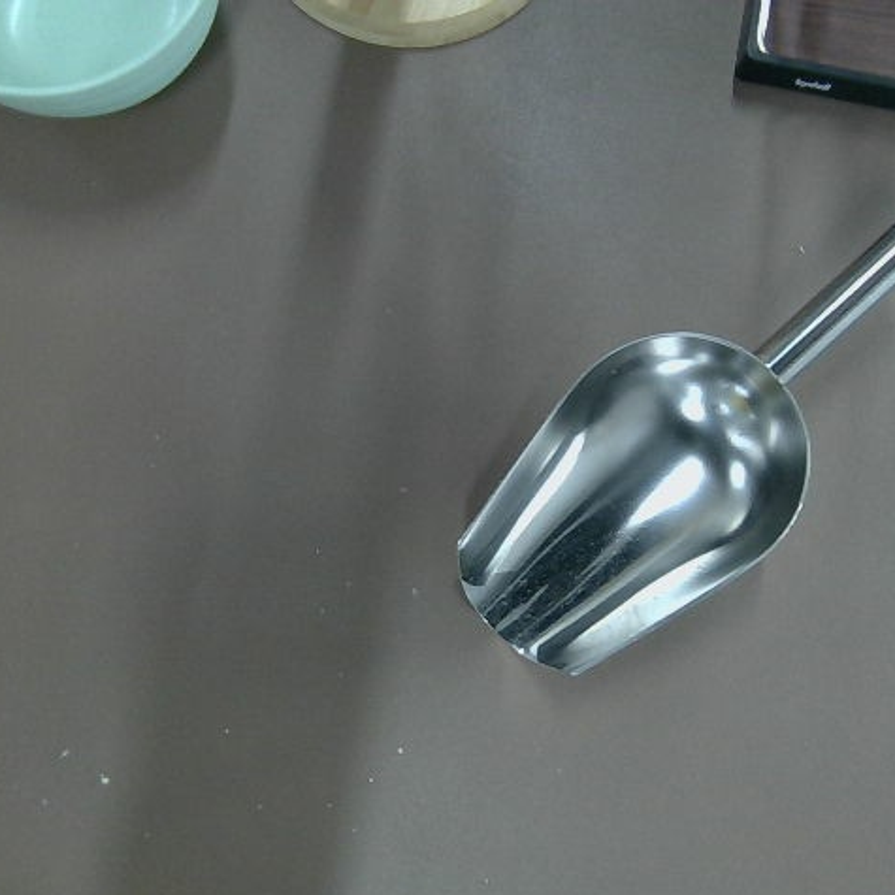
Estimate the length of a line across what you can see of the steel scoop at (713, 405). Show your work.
Actual size ≈ 8.6 cm
Edges: (668, 334), (789, 524)
Size in the image = √((789 - 668)² + (524 - 334)²) = 225 px
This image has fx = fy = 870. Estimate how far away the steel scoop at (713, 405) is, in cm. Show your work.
Depth = focal length × actual size / size in the image = 870 × 8.6 / 225 = 33.3 cm
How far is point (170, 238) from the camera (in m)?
0.375
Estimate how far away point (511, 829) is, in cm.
35.1
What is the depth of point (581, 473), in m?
0.343
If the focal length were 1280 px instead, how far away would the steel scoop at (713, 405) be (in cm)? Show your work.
Depth = focal length × actual size / size in the image = 1280 × 8.6 / 225 = 48.9 cm
